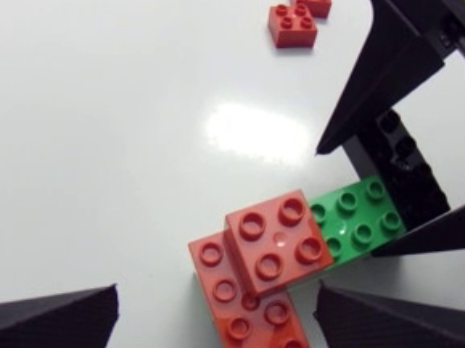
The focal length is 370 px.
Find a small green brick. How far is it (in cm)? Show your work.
Pixel: (358, 219)
Opposite edges: (344, 187), (371, 250)
Apparent size = √((371 - 344)² + (250 - 187)²) = 69 px
True size ≈ 3.0 cm
Distance = focal length × true size / apparent size = 370 × 3.0 / 69 = 16.1 cm
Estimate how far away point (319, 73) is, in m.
0.255
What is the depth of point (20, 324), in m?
0.062
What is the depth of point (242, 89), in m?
0.248
